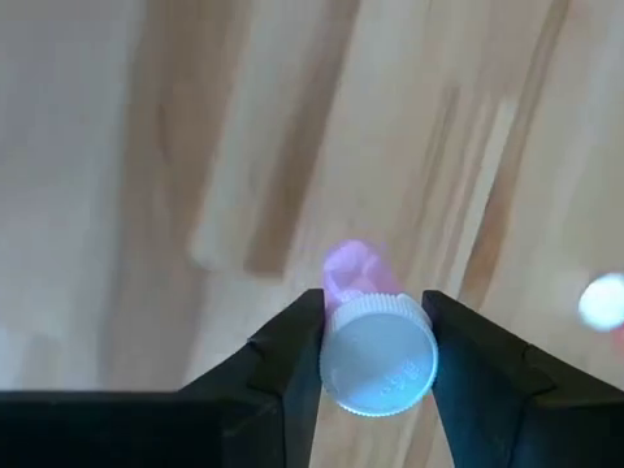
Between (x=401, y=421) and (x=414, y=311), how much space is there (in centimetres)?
16.6

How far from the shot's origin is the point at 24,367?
20.1 centimetres

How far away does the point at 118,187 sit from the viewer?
0.194 metres

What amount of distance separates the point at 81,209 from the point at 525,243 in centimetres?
21.9

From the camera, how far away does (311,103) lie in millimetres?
197

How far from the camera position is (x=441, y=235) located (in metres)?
0.213

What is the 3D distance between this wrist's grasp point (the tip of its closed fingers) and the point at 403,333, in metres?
0.023

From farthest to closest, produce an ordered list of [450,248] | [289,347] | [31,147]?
[450,248] → [31,147] → [289,347]

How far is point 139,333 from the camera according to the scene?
0.670ft

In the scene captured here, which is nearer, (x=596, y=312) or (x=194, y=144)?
(x=194, y=144)

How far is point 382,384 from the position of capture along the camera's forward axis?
0.088 metres

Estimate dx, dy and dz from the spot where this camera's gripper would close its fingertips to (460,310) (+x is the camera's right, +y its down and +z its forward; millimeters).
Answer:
(15, -3, -18)

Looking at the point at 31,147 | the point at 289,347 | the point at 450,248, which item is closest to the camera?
the point at 289,347

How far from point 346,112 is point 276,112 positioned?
1.29 inches

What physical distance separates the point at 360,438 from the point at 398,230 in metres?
0.115

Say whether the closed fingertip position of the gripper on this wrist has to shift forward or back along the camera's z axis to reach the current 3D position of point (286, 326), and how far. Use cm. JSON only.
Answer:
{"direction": "back", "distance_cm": 2.7}

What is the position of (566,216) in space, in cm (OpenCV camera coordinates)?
(13.8, -1.0, 21.9)

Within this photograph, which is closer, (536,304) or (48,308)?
(48,308)

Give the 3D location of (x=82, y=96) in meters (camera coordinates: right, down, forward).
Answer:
(-0.098, -0.059, 0.187)

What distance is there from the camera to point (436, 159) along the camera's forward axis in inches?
8.14

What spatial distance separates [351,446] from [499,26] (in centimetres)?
23.0

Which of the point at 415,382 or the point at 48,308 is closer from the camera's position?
the point at 415,382

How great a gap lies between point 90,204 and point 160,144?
0.041 meters

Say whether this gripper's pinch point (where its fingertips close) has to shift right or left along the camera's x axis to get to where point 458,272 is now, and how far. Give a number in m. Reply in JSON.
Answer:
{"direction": "right", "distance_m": 0.059}

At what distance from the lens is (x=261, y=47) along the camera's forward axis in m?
0.191

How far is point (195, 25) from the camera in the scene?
0.187m

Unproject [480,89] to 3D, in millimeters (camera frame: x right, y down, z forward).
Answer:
(84, -72, 204)
